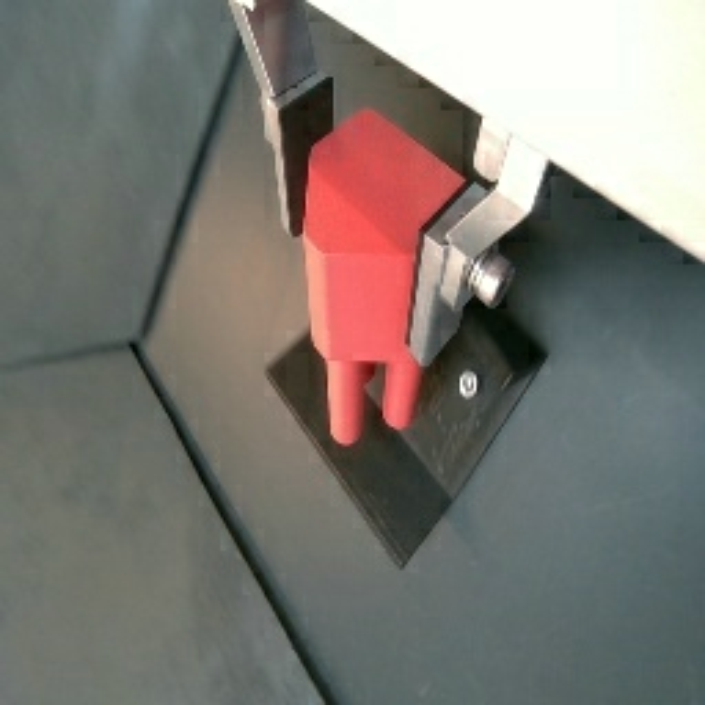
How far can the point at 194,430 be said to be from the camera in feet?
1.217

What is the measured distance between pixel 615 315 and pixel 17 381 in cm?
48.0

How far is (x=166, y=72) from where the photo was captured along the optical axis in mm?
319

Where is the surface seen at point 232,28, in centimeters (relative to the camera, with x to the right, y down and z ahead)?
(-8.1, -17.7, 31.0)

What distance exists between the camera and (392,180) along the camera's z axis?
14.0 centimetres

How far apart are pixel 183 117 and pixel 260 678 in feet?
1.038

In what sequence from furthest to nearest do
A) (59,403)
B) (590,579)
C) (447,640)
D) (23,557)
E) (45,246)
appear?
(59,403), (45,246), (23,557), (447,640), (590,579)

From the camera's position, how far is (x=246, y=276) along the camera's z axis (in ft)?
1.073

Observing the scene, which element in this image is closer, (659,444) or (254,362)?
(659,444)

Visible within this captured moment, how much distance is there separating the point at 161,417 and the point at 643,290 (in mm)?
357

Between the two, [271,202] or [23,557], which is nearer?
[271,202]

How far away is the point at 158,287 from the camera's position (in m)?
0.390

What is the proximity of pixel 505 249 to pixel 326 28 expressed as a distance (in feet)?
0.529

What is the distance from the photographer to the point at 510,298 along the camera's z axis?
222 mm

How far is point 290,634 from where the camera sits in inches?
12.55

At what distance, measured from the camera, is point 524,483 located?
22.2 centimetres

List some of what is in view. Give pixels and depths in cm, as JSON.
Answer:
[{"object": "fixture", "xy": [414, 472], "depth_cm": 24.4}]

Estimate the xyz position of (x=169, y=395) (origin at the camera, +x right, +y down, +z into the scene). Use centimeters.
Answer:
(-15.9, 2.9, 38.8)
